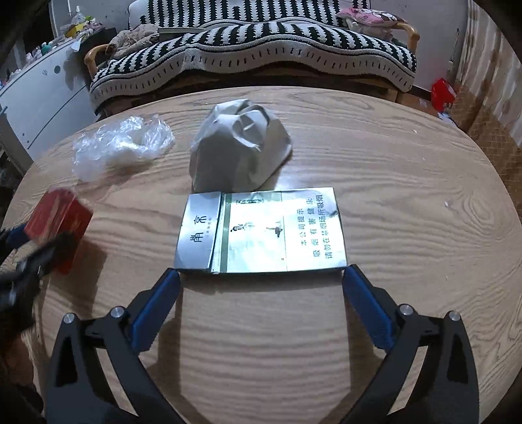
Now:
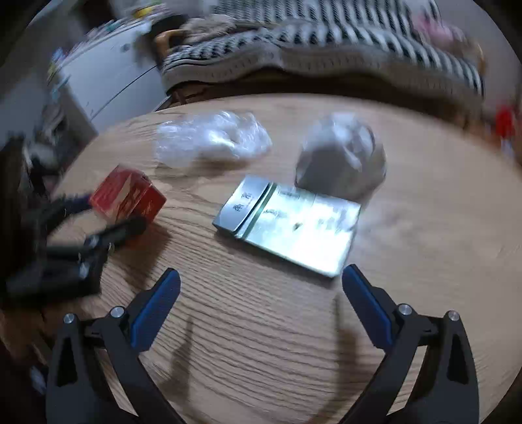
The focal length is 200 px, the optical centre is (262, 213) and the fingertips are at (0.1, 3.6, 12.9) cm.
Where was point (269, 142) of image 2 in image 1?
[172, 139]
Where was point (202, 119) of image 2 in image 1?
[109, 127]
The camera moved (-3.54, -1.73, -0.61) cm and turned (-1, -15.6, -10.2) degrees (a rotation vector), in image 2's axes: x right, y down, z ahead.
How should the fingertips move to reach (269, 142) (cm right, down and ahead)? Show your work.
Same point in image 1: (172, 139)
Lens distortion: too large to triangulate
Depth by eye ≈ 22.0 cm
Right of the camera ≈ 0.8 cm
Down from the camera ≈ -8.2 cm
Offset = (right, down, depth) − fingertips = (0.8, -8.2, 22.0) − (0.1, 3.6, 12.9) = (0.7, -11.8, 9.1) cm
Between the fingers? no
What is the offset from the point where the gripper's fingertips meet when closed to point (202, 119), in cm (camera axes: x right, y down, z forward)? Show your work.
Same point in image 1: (109, 127)
Lens distortion: too large to triangulate
Depth by eye ≈ 21.2 cm
Right of the camera ≈ -7.1 cm
Down from the camera ≈ -11.2 cm
Offset = (right, down, depth) − fingertips = (-7.1, -11.2, 21.2) − (0.1, 3.6, 12.9) = (-7.2, -14.8, 8.3) cm
Between the fingers? no
